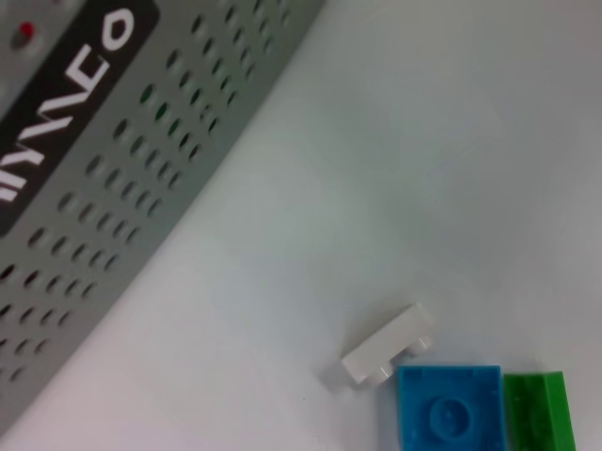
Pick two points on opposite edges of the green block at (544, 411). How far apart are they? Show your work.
True size ~ 1.8 cm
Endpoints: (508, 417), (568, 408)
Size in the image = sqrt((568 - 508)**2 + (417 - 408)**2) = 61 px
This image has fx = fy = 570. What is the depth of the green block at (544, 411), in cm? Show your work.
Distance = focal length * true size / size in the image = 570 * 1.8 / 61 = 16.8 cm
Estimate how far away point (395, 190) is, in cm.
20.4
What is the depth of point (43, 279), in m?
0.142
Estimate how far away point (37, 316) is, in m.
0.151
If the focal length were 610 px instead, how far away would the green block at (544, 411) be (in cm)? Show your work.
Distance = focal length * true size / size in the image = 610 * 1.8 / 61 = 18.0 cm
